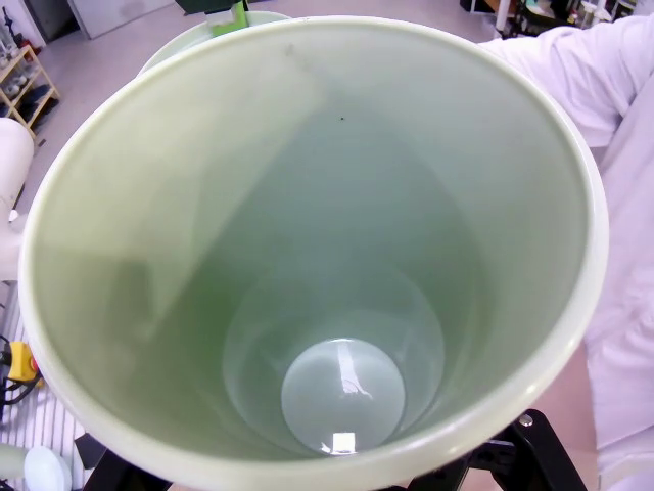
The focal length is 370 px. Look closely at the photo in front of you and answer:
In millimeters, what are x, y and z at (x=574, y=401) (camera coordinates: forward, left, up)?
(355, -292, -177)

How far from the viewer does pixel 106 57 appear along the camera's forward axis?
251.8 centimetres

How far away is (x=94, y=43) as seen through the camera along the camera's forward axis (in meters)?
2.753

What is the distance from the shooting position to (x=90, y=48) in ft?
8.861

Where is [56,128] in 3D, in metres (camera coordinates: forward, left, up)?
(2.111, 2.054, 0.940)

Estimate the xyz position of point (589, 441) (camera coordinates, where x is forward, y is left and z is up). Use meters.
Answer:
(0.329, -0.309, -0.224)

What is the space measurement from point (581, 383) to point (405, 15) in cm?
278.0

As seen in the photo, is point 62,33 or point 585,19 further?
point 62,33

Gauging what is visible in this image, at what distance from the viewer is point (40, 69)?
79.78 inches

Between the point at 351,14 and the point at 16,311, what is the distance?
275.3 centimetres

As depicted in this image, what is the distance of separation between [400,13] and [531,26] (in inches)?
38.91

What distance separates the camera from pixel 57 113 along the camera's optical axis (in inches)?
87.06

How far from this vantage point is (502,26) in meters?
2.033

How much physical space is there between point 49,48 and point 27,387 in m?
4.613

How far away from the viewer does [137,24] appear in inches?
109.88

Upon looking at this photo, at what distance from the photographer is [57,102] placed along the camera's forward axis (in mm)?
2290

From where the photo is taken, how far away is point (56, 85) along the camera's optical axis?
2.453m

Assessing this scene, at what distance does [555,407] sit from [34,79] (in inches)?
134.79

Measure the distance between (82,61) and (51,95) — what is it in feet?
1.929
